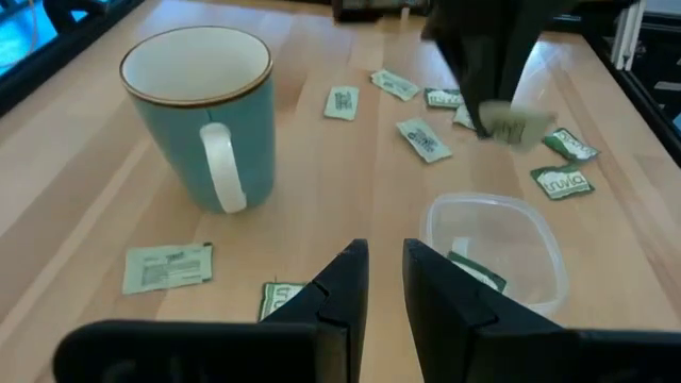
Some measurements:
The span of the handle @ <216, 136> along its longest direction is 0.057m.
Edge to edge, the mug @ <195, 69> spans 0.080m.
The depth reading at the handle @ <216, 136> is 0.203m.
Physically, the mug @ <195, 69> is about 0.135m in length.
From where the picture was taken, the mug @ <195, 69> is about 0.223m away.
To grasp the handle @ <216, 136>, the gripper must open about 0.015m.
